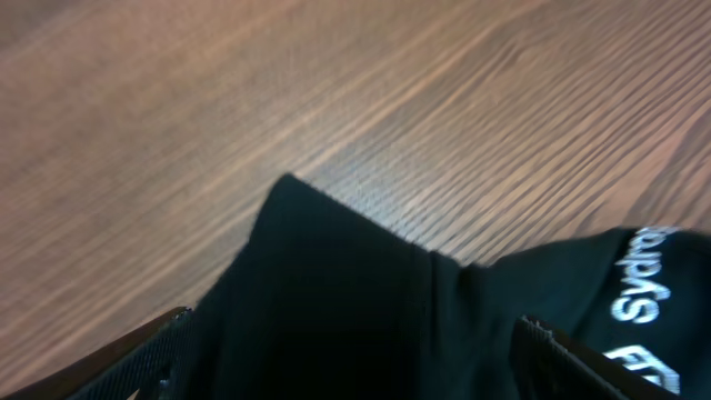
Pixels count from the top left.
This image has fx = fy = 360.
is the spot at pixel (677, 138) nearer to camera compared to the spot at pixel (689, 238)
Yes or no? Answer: No
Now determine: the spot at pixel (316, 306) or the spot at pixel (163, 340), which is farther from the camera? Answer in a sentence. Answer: The spot at pixel (316, 306) is the more distant one.
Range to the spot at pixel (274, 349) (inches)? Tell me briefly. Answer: Approximately 5.7 in.
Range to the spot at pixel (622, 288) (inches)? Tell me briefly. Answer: 5.3 in or so.
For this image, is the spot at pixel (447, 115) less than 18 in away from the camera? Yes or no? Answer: Yes
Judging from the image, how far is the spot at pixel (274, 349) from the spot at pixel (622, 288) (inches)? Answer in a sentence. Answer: My estimate is 5.4 in.
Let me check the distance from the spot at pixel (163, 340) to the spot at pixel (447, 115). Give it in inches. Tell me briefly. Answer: Around 6.0 in.
